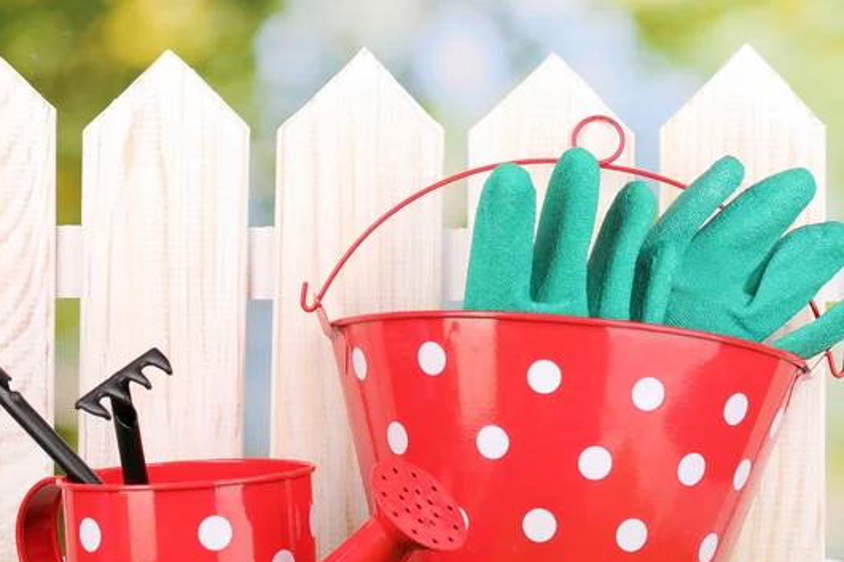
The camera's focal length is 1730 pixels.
Looking at this photo, what's the depth of the bucket metal handle located at column 491, row 167? Approximately 80.2 cm
Estimate the camera's range to the spot at pixel column 26, row 287. Approximately 83.7 cm
Can you estimate how far the bucket metal handle located at column 491, row 167 is from the spot at pixel column 188, row 174? Approximately 14.8 cm
What depth would a depth sensor at the camera report for the red bucket located at column 561, row 494? Approximately 67.6 cm
Checking: how far is the pointed picket top located at column 798, row 452 from my camera right now? Approximately 81.0 cm
Depth estimate for the green gardening glove located at column 680, row 238, please. Approximately 73.7 cm
please estimate depth for the bucket rim located at column 578, row 323 Approximately 67.3 cm
Give me the direct distance from the bucket rim located at column 578, row 323 to the pointed picket top located at column 798, row 452. Approximately 19.0 cm
